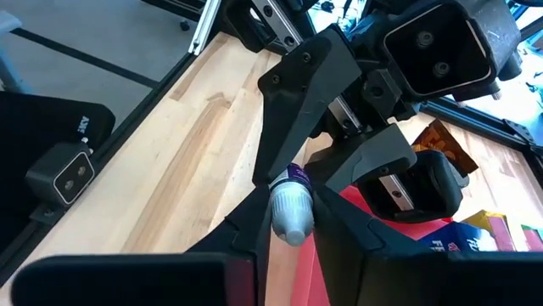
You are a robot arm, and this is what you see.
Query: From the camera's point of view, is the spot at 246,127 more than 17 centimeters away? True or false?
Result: True
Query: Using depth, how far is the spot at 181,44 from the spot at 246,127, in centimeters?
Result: I'd say 171.7 centimeters.
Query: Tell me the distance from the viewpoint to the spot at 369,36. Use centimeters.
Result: Looks like 15.4 centimeters.
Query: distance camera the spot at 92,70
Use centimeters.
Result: 152.5 centimeters or so.
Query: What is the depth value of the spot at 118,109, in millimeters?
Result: Estimated at 1402 millimeters.
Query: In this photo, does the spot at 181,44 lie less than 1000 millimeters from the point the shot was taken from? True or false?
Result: False
